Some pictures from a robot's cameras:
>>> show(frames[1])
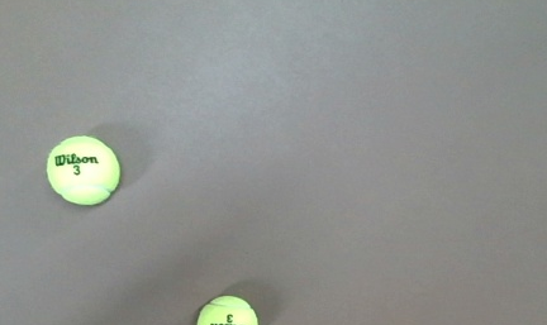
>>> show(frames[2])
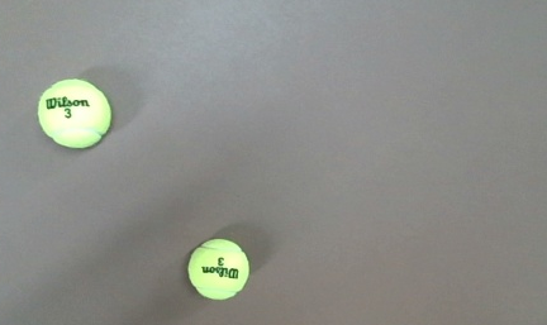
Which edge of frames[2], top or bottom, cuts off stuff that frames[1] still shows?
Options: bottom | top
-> top
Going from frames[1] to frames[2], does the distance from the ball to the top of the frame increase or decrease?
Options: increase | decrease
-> decrease
